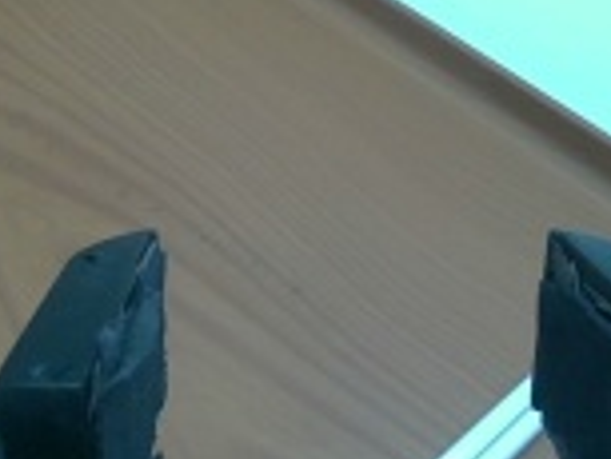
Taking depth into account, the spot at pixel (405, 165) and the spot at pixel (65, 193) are 97 mm apart.
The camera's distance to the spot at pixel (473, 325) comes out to 216 mm.
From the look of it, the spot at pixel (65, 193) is 248 mm from the camera.
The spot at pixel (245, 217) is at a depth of 238 mm.
